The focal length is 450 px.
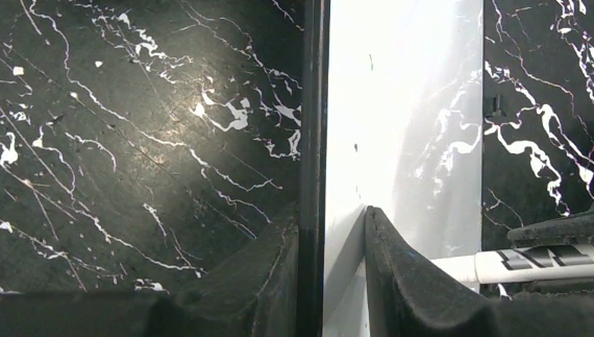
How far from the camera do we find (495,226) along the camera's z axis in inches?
15.53

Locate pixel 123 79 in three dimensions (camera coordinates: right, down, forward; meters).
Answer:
(-0.120, -0.062, 0.325)

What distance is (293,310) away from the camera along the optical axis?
0.371 ft

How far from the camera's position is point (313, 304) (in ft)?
0.38

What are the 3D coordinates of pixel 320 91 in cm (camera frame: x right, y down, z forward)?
(0.6, -2.0, 11.7)

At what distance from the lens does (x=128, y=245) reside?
1.071 feet

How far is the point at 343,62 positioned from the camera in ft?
0.42

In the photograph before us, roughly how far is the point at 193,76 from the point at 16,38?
0.372ft

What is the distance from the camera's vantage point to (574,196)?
0.41 m

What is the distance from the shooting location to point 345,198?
0.13 meters

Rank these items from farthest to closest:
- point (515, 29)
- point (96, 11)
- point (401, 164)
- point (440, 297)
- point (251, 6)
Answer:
point (515, 29), point (251, 6), point (96, 11), point (401, 164), point (440, 297)

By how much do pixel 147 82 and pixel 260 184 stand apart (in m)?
0.11

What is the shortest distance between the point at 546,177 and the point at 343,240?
0.36m

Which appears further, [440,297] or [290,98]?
[290,98]

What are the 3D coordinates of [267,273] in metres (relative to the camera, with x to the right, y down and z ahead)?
(-0.006, 0.020, 0.089)

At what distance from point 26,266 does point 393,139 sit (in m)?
0.27

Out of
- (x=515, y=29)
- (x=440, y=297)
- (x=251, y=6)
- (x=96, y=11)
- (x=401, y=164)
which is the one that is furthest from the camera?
(x=515, y=29)

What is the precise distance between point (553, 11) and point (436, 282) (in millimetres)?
430

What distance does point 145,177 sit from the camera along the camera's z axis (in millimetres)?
329

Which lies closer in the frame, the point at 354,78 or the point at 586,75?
the point at 354,78

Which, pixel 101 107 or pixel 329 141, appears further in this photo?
pixel 101 107

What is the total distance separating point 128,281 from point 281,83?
0.18m

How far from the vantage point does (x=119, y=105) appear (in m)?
0.33
